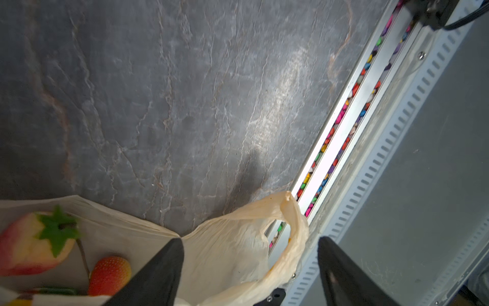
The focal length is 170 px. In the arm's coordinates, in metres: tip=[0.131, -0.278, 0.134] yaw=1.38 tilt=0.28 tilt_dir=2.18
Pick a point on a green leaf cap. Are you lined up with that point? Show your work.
Green leaf cap: at (57, 230)
Where the gripper would land: (225, 166)
Error right in the image ≈ -0.171 m
Error up in the image ≈ -0.044 m
Image right, in the arm's axes = (cos(yaw), sin(yaw)) = (cos(1.38), sin(1.38)) = (0.190, 0.982)
Image up, in the arm's axes = (-sin(yaw), cos(yaw)) = (-0.982, 0.190)
Move = error right × image right + error up × image up = -0.171 × (0.190, 0.982) + (-0.044) × (-0.982, 0.190) = (0.011, -0.176) m
Target = tip + move = (0.131, -0.278) + (0.011, -0.176) = (0.142, -0.454) m
Length of the move = √(0.011² + (-0.176)²) = 0.176 m
Lined up (within 0.02 m)? 0.176 ≥ 0.02, so no
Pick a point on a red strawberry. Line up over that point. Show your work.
Red strawberry: at (109, 274)
Where the gripper would land: (225, 166)
Error right in the image ≈ -0.135 m
Error up in the image ≈ -0.102 m
Image right, in the arm's axes = (cos(yaw), sin(yaw)) = (cos(1.38), sin(1.38)) = (0.190, 0.982)
Image up, in the arm's axes = (-sin(yaw), cos(yaw)) = (-0.982, 0.190)
Move = error right × image right + error up × image up = -0.135 × (0.190, 0.982) + (-0.102) × (-0.982, 0.190) = (0.075, -0.152) m
Target = tip + move = (0.131, -0.278) + (0.075, -0.152) = (0.206, -0.430) m
Length of the move = √(0.075² + (-0.152)²) = 0.169 m
Lined up before the move (within 0.02 m)? 0.169 ≥ 0.02, so no
